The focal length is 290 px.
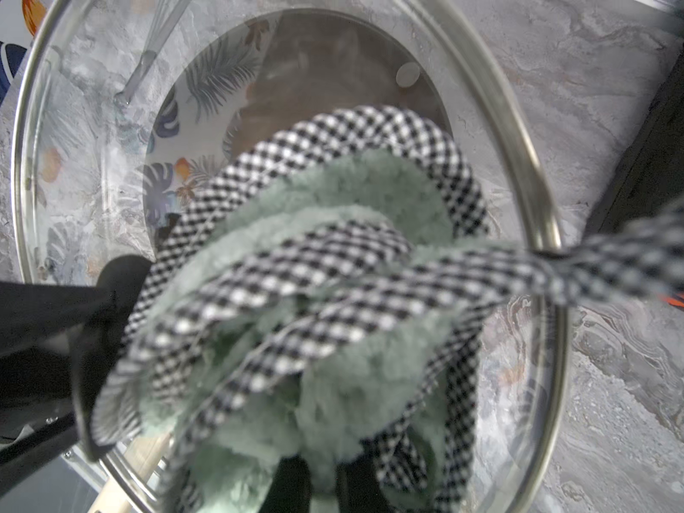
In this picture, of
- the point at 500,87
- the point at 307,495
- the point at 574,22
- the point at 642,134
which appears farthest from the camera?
the point at 574,22

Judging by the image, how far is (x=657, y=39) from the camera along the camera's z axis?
323 millimetres

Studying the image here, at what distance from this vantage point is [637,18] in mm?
325

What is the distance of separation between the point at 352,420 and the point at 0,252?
0.656 meters

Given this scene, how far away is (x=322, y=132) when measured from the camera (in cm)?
7.0

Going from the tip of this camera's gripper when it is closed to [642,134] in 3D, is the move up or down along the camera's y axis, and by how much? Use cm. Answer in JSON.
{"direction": "up", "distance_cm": 16.4}

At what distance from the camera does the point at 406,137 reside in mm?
74

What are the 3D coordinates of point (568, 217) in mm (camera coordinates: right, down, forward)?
(245, -40, 326)

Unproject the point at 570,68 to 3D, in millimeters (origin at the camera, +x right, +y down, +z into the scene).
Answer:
(253, -196, 331)

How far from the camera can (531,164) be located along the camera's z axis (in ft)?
0.301

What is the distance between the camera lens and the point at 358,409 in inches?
2.80

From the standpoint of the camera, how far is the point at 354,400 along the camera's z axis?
0.071m

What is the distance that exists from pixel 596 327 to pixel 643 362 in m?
0.053

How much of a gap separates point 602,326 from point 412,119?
371mm

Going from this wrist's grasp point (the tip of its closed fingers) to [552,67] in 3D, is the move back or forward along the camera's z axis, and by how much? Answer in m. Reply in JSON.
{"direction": "forward", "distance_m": 0.237}

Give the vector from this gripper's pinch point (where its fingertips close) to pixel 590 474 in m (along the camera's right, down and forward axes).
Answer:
(0.262, 0.163, 0.222)

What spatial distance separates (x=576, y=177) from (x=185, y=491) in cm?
41.2

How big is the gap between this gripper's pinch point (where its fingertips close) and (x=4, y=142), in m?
0.697

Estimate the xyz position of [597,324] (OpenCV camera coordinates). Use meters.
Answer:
(0.270, 0.067, 0.321)

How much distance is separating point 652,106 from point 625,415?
300 millimetres

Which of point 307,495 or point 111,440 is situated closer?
point 307,495

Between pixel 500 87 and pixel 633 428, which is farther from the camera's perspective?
pixel 633 428

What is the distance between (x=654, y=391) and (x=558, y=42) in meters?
0.362

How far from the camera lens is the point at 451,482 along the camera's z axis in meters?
0.083

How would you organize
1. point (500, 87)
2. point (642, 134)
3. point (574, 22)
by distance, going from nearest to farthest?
point (500, 87)
point (642, 134)
point (574, 22)

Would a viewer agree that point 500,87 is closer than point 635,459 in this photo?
Yes

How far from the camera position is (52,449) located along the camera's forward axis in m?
0.095
